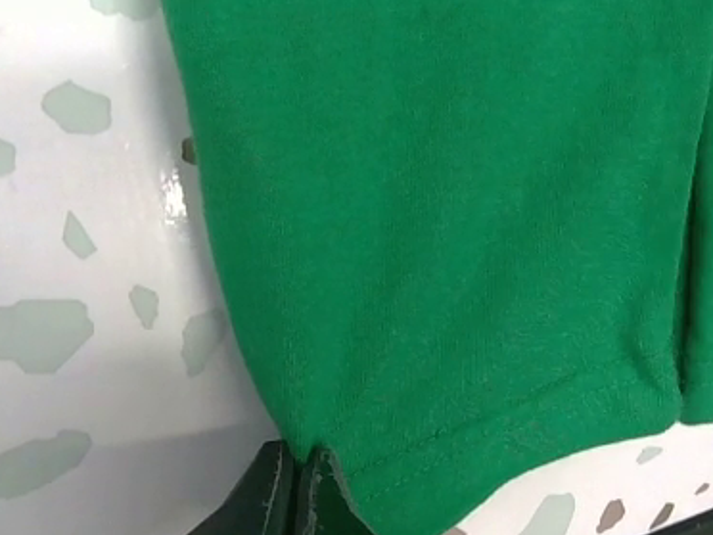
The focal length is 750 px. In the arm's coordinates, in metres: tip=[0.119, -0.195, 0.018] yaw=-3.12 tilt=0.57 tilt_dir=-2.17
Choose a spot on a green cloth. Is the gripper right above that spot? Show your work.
Green cloth: at (568, 152)
Spot straight below the gripper: (283, 435)
Offset right in the image ≈ 0.062 m
Offset up in the image ≈ 0.057 m
Image right, in the arm's axes = (cos(yaw), sin(yaw)) = (cos(-3.12), sin(-3.12)) = (-1.000, -0.022)
Image up, in the arm's axes = (-sin(yaw), cos(yaw)) = (0.022, -1.000)
Move = offset right × image right + offset up × image up = 0.062 × (-1.000, -0.022) + 0.057 × (0.022, -1.000) = (-0.061, -0.058) m
New position = tip + move = (0.119, -0.195) + (-0.061, -0.058) = (0.058, -0.253) m
Distance to move = √((-0.061)² + (-0.058)²) = 0.084 m
Lined up (within 0.02 m)? 0.084 ≥ 0.02, so no
